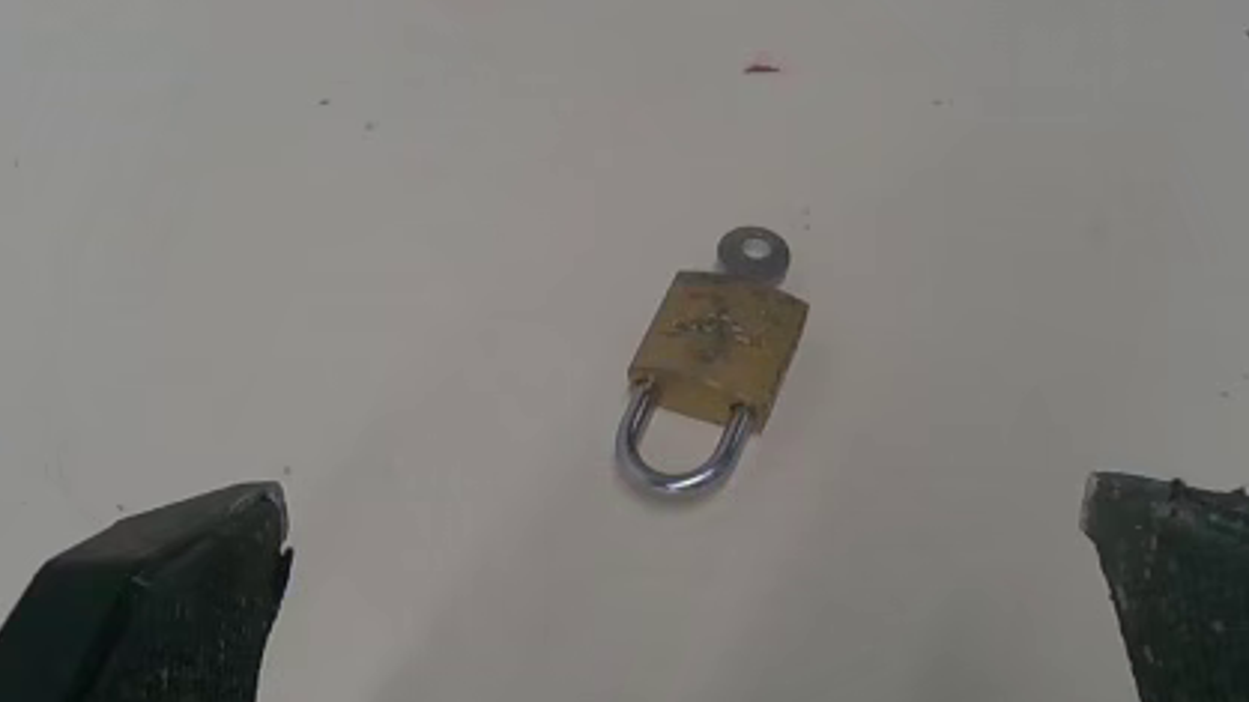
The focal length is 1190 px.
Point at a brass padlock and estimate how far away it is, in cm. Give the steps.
Location: (724, 333)
Endpoints: (650, 332), (776, 395)
Size in pixels = √((776 - 650)² + (395 - 332)²) = 141 px
Physical size ≈ 2.3 cm
Distance from the camera = focal length × physical size / size in pixels = 1190 × 2.3 / 141 = 19.4 cm
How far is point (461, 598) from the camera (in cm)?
17.3
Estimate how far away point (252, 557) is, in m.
0.096
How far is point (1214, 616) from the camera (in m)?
0.084
